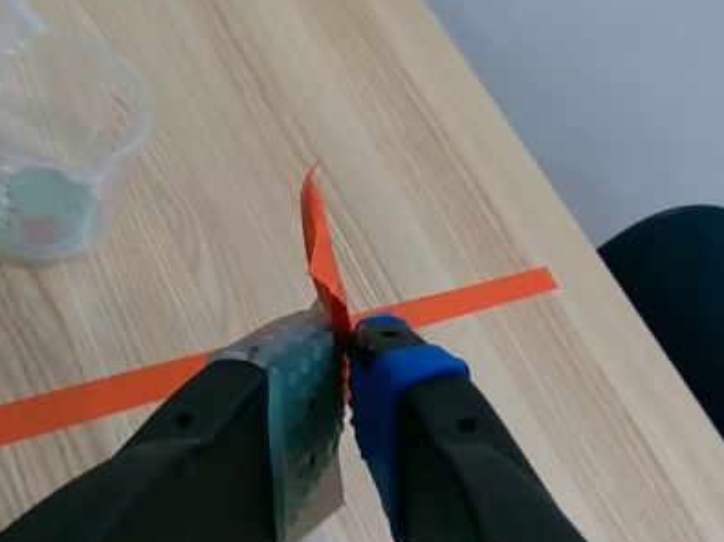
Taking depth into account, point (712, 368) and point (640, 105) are 58.7 cm apart.
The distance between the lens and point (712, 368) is 53.6 cm.
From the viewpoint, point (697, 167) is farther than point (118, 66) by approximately 70.0 cm.
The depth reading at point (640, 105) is 101.6 cm.
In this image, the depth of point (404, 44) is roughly 62.4 cm.
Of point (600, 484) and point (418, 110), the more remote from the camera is point (418, 110).
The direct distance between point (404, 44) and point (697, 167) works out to 65.5 cm.
